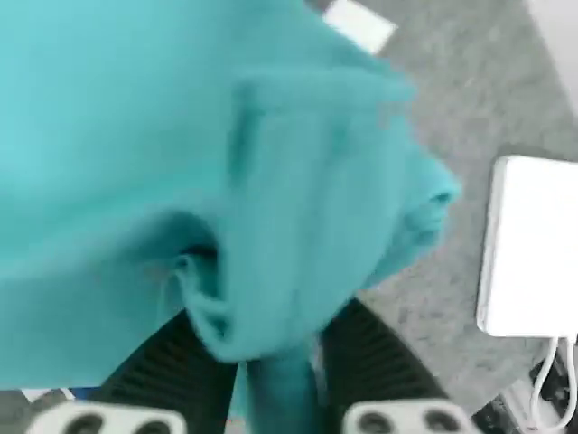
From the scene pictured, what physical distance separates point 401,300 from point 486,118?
0.398 ft

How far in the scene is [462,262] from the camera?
0.250 metres

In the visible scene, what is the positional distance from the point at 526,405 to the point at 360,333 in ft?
0.757

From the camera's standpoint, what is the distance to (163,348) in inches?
3.67

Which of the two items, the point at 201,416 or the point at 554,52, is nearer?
the point at 201,416

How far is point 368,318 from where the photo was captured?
0.109 metres

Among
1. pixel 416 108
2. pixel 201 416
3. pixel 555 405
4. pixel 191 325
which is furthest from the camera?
pixel 555 405

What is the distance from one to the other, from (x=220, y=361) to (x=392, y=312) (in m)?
0.164

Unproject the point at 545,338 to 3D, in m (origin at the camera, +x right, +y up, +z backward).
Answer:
(0.162, -0.079, -0.266)

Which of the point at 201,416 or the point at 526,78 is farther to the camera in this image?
the point at 526,78

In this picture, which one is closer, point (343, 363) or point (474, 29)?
point (343, 363)

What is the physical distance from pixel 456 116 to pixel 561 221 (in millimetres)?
95

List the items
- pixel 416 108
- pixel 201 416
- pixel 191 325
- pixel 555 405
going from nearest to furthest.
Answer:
1. pixel 201 416
2. pixel 191 325
3. pixel 416 108
4. pixel 555 405

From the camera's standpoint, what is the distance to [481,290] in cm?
25.2

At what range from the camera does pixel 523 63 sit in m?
0.252

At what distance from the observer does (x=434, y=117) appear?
0.786ft

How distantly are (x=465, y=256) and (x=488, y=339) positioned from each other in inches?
2.21

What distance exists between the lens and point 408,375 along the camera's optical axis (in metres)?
0.088

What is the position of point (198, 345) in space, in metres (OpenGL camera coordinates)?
(-0.024, -0.030, -0.097)

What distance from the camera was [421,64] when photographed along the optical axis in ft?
0.772

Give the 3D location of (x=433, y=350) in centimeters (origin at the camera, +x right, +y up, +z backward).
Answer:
(8.3, -8.1, -24.9)

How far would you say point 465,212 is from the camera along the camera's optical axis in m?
0.248

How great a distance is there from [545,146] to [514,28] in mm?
76
